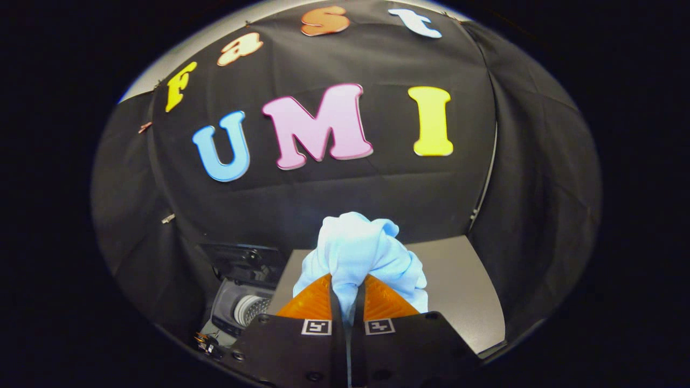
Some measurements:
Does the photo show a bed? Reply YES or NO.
NO

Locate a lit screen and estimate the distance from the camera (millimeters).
lit screen not visible

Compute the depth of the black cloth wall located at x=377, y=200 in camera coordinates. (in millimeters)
680

